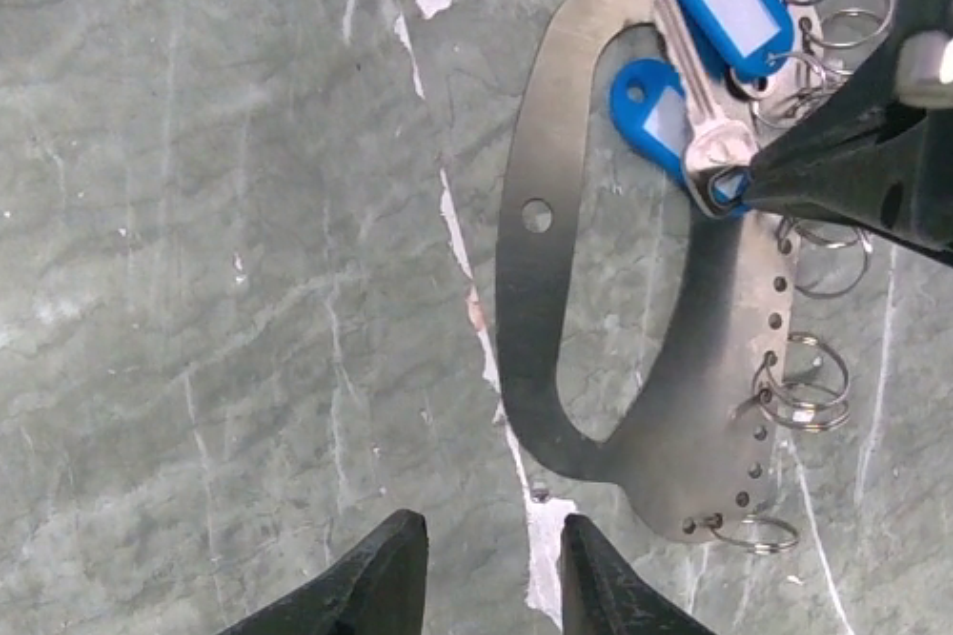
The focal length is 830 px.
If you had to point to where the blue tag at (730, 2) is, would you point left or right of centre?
right
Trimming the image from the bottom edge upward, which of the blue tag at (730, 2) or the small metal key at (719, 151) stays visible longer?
the blue tag
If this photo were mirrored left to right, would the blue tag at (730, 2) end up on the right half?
no
